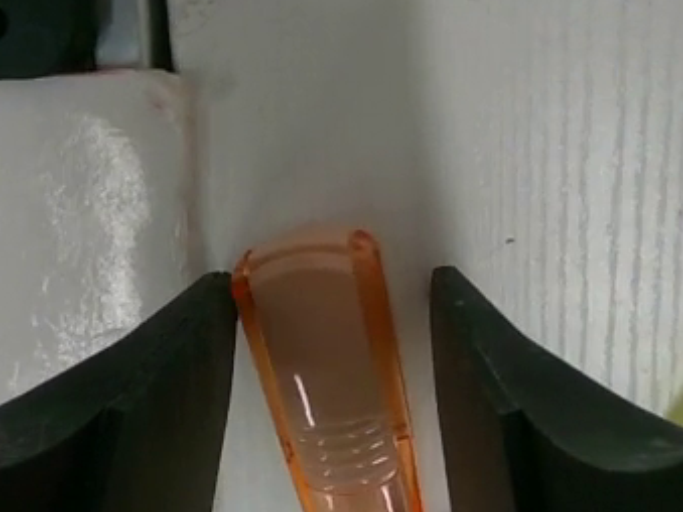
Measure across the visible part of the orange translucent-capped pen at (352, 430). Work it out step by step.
True size ≈ 2.4 cm
Edges: (283, 446), (407, 419)
Size in pixels = √((407 − 283)² + (446 − 419)²) = 127 px
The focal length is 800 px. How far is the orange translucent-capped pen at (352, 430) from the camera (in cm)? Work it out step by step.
Depth = focal length × true size / size in pixels = 800 × 2.4 / 127 = 15.1 cm
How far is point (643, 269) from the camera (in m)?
0.147
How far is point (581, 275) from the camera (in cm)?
14.8
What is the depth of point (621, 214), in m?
0.145
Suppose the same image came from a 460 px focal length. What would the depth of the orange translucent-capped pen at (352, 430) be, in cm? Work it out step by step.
Depth = focal length × true size / size in pixels = 460 × 2.4 / 127 = 8.7 cm
